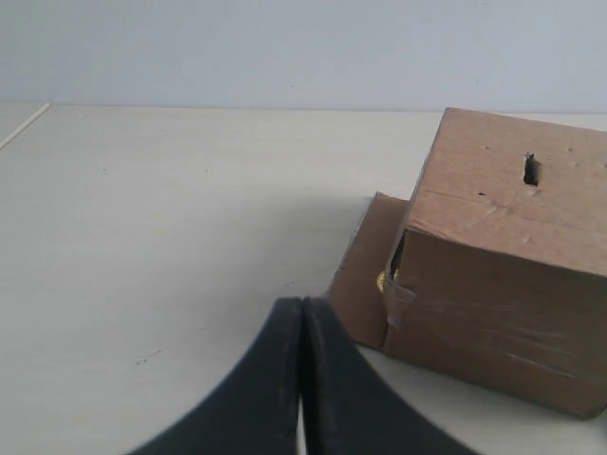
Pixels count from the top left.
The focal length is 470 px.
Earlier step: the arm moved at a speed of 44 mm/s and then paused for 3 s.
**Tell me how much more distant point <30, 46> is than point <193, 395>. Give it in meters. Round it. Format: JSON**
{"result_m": 0.31}

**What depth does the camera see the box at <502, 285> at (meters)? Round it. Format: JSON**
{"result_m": 0.26}

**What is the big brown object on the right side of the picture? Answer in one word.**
Box

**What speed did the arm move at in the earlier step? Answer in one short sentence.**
The arm moved at 44 mm/s.

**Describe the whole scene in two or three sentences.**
A brown box sits on the right side of a pale, mostly bare surface, with a flat brown piece lying beside it on its left. The dark fingers of a gripper reach in from the bottom of the picture. A plain light wall is visible along the top.

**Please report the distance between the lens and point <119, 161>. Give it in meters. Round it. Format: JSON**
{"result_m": 0.54}

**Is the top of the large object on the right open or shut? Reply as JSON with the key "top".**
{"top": "shut"}

